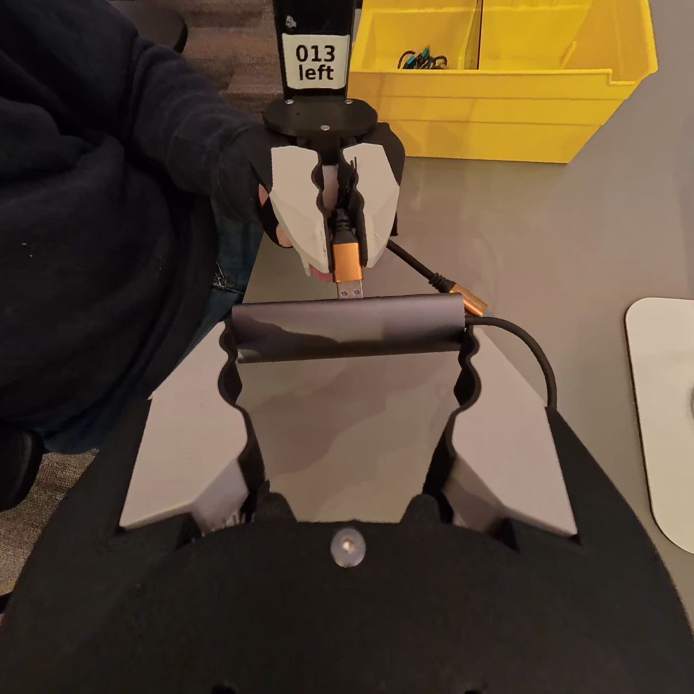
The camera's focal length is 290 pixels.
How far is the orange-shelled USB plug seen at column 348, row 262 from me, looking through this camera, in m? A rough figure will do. 0.14 m
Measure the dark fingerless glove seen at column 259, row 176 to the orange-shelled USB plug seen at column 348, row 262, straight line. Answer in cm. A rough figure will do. 7 cm
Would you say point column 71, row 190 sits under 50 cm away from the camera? Yes
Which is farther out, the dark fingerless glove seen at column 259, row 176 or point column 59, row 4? Point column 59, row 4
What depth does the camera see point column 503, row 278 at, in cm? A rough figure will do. 32 cm
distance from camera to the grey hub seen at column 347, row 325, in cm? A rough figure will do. 14 cm
